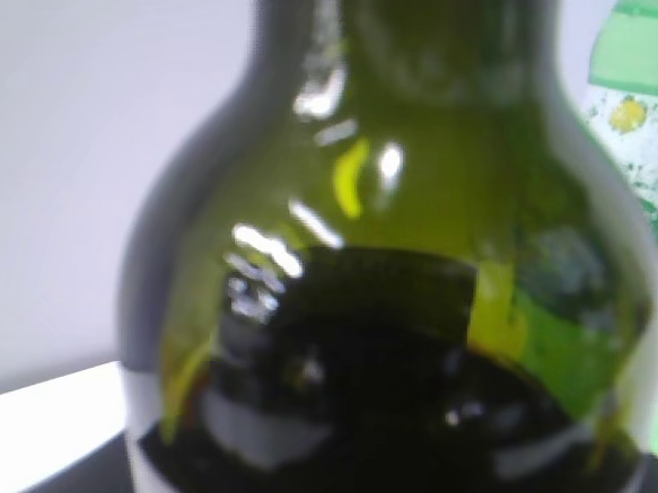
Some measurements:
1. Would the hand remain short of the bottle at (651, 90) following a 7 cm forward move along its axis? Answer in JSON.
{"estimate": false}
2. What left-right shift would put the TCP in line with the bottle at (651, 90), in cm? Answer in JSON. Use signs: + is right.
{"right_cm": 7.0}
